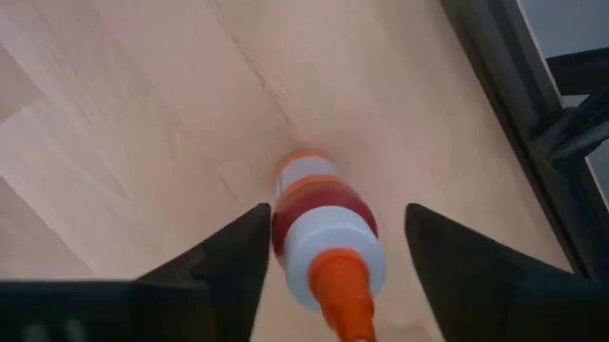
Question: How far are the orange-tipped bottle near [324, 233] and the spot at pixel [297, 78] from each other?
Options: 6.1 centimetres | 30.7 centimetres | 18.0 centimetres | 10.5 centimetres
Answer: 10.5 centimetres

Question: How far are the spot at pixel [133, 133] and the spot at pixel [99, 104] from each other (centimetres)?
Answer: 2.2 centimetres

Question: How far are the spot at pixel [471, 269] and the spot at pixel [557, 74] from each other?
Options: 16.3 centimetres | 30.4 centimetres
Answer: 16.3 centimetres

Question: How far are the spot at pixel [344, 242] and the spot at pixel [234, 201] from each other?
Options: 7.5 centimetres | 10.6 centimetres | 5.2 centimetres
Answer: 10.6 centimetres

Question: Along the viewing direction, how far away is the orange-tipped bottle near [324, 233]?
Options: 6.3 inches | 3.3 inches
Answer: 3.3 inches

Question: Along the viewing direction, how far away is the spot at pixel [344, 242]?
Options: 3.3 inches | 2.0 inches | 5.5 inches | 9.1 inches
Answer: 3.3 inches

